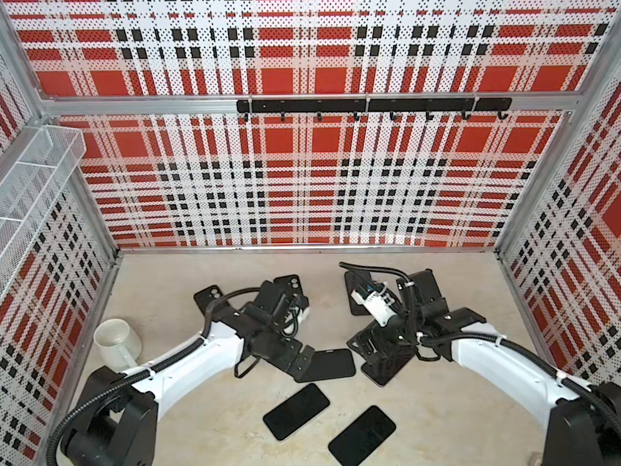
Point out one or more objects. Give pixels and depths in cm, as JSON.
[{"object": "black phone", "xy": [309, 401], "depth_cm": 93.0}, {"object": "black phone", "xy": [366, 434], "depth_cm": 87.7}]
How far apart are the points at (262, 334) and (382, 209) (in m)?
0.695
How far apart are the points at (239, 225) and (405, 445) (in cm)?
74.9
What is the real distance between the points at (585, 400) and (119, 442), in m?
0.525
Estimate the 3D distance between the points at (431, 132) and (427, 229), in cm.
32.9
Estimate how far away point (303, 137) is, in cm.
100.8
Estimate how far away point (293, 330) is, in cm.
78.4
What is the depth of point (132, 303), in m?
1.125
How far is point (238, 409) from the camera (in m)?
0.922
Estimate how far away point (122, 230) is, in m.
1.222
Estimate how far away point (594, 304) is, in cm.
91.1
